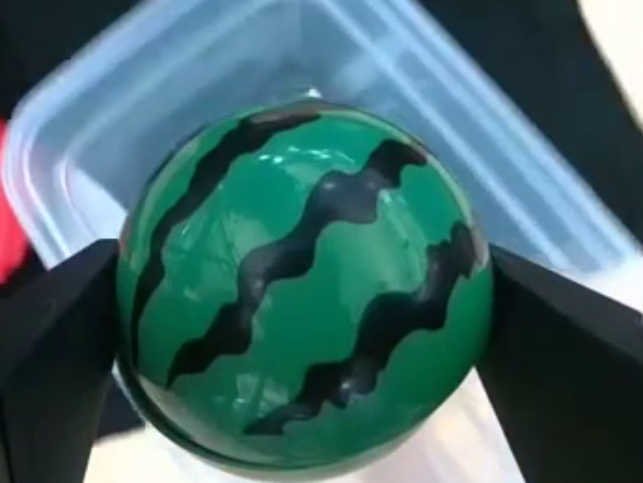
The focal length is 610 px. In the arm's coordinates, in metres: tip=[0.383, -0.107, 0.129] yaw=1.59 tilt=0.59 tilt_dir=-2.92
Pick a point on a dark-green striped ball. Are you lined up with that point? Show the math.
Dark-green striped ball: at (297, 308)
Spot straight below the gripper: (302, 264)
Error right in the picture: about 0.001 m
Error up in the picture: about -0.007 m
Picture right, in the arm's axes = (cos(yaw), sin(yaw)) = (cos(1.59), sin(1.59)) = (-0.019, 1.000)
Picture up, in the arm's axes = (-sin(yaw), cos(yaw)) = (-1.000, -0.019)
Move = error right * picture right + error up * picture up = 0.001 * (-0.019, 1.000) + (-0.007) * (-1.000, -0.019) = (0.007, 0.001) m
Goal = tip + move = (0.383, -0.107) + (0.007, 0.001) = (0.390, -0.106) m
Distance to move = sqrt(0.007^2 + 0.001^2) = 0.007 m
Lined up (within 0.02 m)? 0.007 < 0.02, so yes
